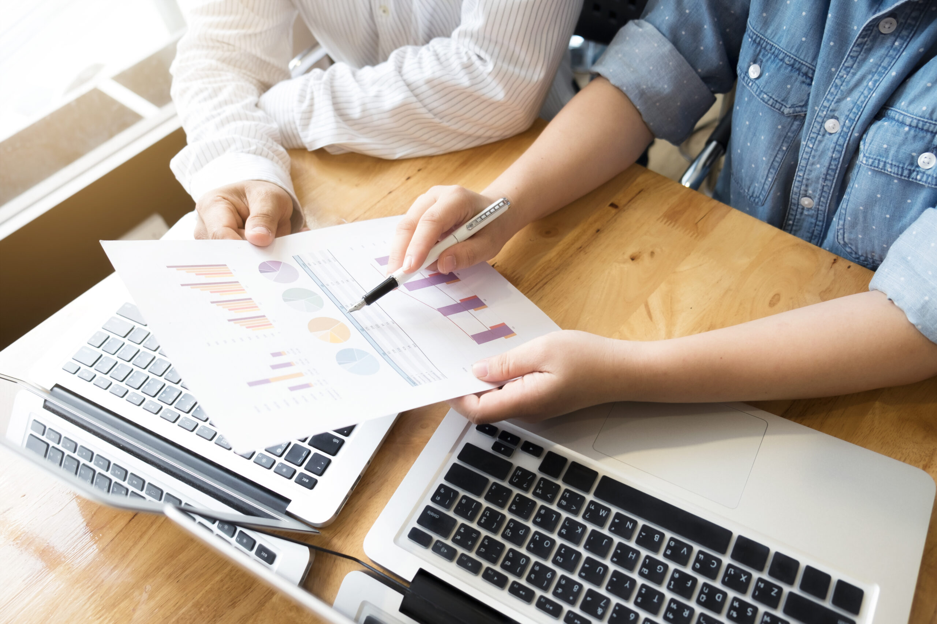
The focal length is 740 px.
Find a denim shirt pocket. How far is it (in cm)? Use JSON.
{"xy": [765, 113], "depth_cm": 62.1}
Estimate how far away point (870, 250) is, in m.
0.578
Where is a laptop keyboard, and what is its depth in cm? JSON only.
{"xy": [171, 399], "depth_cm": 51.7}
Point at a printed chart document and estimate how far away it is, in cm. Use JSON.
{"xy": [308, 334], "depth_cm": 49.8}
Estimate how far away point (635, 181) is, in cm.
65.1
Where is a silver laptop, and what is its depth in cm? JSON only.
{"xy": [651, 520], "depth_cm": 44.6}
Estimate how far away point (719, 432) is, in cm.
49.0
